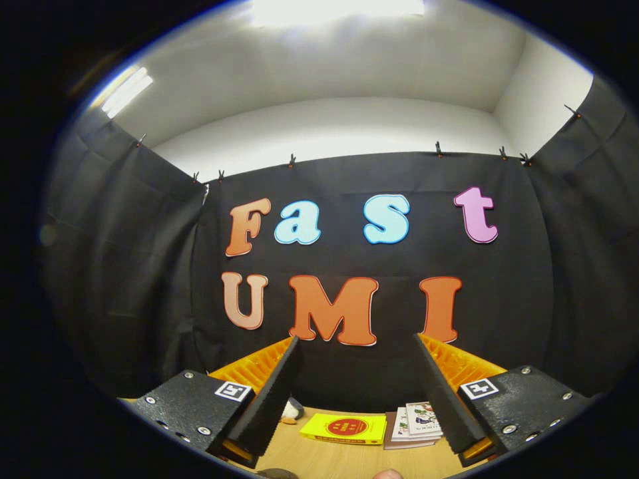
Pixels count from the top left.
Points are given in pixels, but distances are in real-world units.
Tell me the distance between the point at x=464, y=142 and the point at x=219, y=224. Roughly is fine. roughly 213 cm
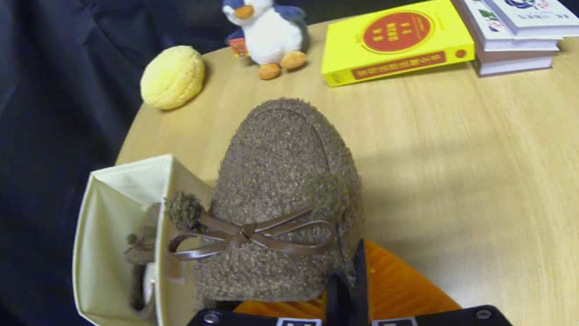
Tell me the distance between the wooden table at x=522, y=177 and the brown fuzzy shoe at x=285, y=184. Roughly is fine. roughly 34 cm
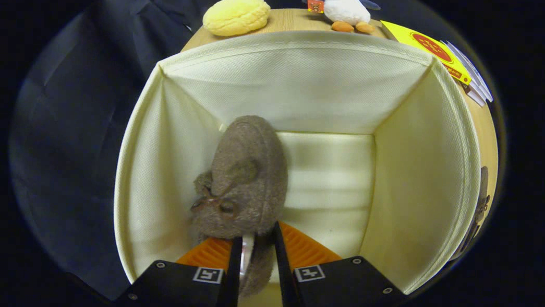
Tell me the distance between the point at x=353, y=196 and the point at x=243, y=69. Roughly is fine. roughly 21 cm
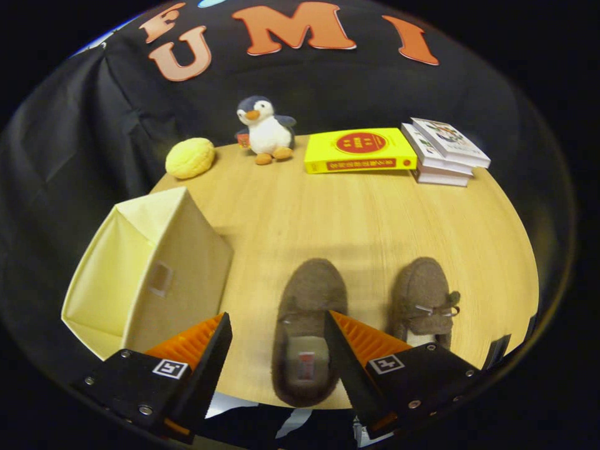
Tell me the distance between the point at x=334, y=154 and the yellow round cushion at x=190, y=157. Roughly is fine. roughly 41 cm
